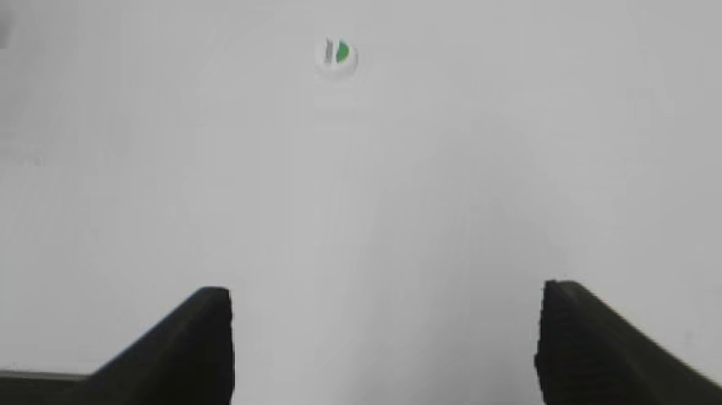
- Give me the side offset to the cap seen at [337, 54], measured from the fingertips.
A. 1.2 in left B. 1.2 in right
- A. 1.2 in left
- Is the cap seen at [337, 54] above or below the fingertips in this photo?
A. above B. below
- A. above
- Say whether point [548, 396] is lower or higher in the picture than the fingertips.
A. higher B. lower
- B. lower
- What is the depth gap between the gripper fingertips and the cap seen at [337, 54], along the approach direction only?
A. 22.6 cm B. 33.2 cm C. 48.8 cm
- B. 33.2 cm
